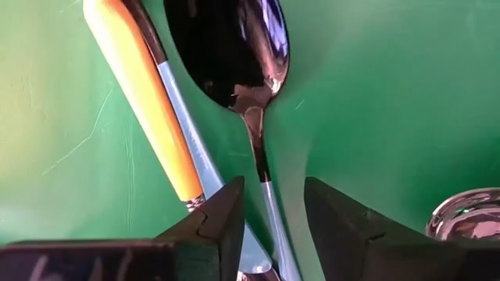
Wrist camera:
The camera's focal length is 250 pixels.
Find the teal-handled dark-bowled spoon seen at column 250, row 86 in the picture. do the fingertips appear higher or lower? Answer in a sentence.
In the picture, the fingertips appear lower than the teal-handled dark-bowled spoon seen at column 250, row 86.
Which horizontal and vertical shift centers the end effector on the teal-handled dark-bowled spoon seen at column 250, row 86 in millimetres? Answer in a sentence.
To point right at the teal-handled dark-bowled spoon seen at column 250, row 86, I need to shift 11 millimeters left and 42 millimeters up.
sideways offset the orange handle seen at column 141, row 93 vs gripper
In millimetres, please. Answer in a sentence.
Measured sideways from the fingers, the position of the orange handle seen at column 141, row 93 is 56 millimeters left.
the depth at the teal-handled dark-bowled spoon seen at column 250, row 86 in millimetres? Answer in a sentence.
From where the picture was taken, the teal-handled dark-bowled spoon seen at column 250, row 86 is about 98 millimeters away.
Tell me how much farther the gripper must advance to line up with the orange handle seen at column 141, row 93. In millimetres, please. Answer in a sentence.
To be level with the orange handle seen at column 141, row 93, the gripper must still advance 8 millimeters.
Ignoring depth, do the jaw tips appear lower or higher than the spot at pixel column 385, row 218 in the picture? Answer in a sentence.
In the picture, the jaw tips appear higher than the spot at pixel column 385, row 218.
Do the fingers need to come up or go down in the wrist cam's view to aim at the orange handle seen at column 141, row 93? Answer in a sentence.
The gripper, to aim squarely at the orange handle seen at column 141, row 93, must move in the image up.
